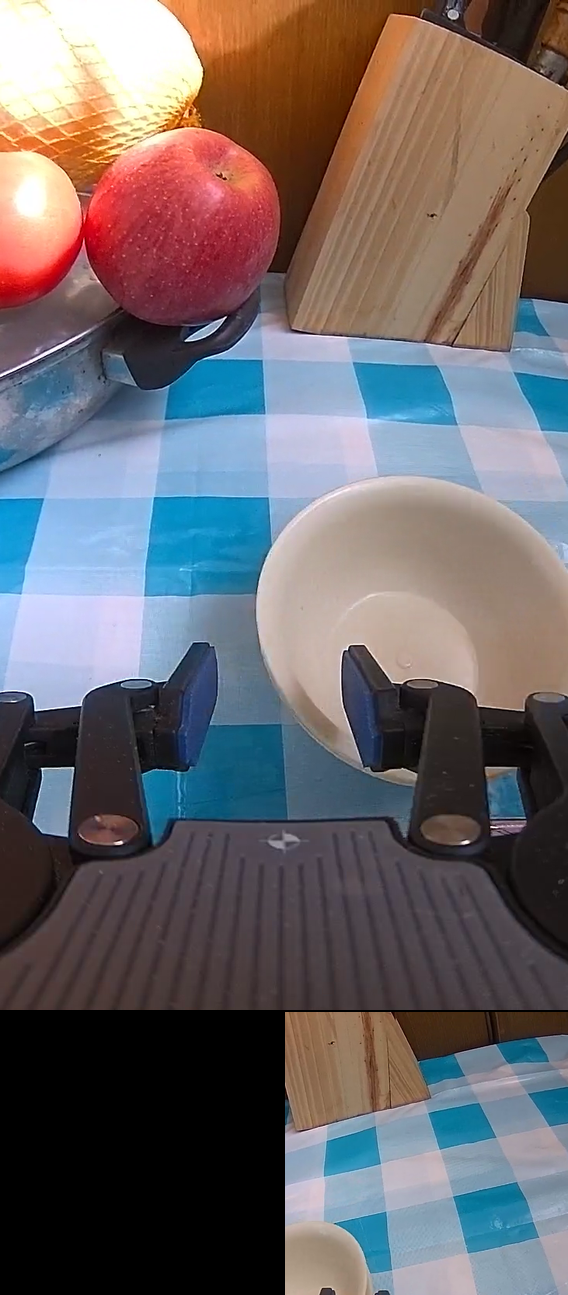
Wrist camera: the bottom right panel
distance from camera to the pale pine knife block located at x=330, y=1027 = 307 millimeters
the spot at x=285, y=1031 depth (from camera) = 299 millimeters
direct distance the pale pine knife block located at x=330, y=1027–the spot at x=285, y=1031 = 42 millimeters
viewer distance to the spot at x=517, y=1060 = 403 millimeters
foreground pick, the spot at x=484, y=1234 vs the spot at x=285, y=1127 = the spot at x=484, y=1234
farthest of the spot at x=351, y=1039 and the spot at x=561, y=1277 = the spot at x=351, y=1039
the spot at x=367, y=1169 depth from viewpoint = 316 millimeters
